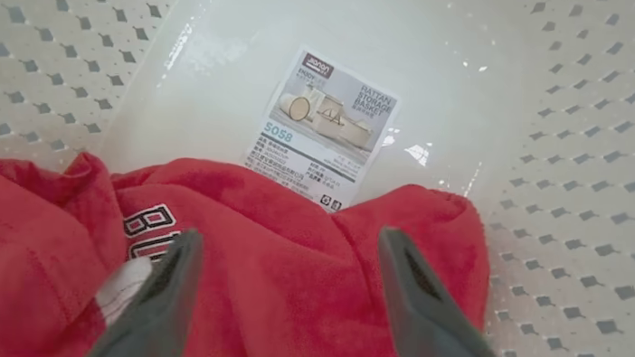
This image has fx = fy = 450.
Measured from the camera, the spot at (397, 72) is 8.8 inches away.
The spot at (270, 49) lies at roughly 8.5 inches from the camera.
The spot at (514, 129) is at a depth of 8.7 inches.
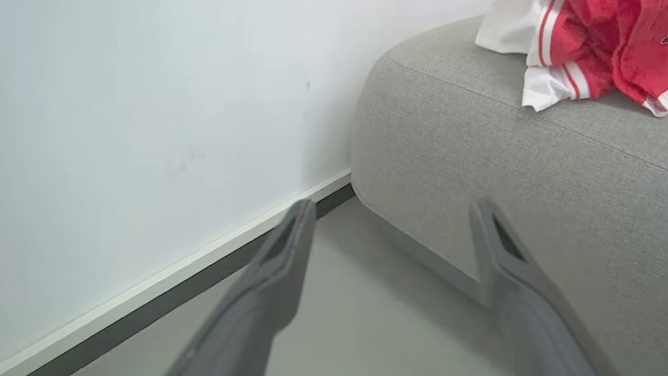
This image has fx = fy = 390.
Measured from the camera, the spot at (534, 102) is 14.1 inches away.
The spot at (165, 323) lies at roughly 22.1 inches from the camera.
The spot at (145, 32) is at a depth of 15.6 inches.
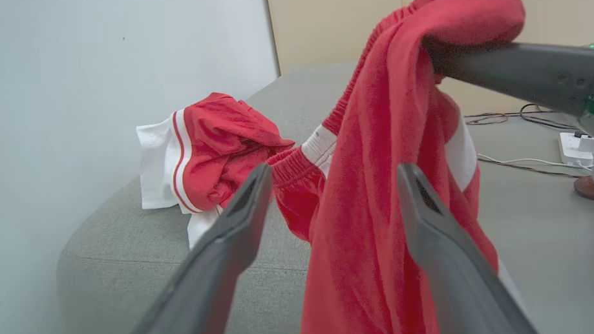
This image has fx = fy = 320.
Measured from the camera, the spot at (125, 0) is 25.3 inches away.
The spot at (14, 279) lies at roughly 19.1 inches from the camera.
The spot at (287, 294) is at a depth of 13.4 inches.
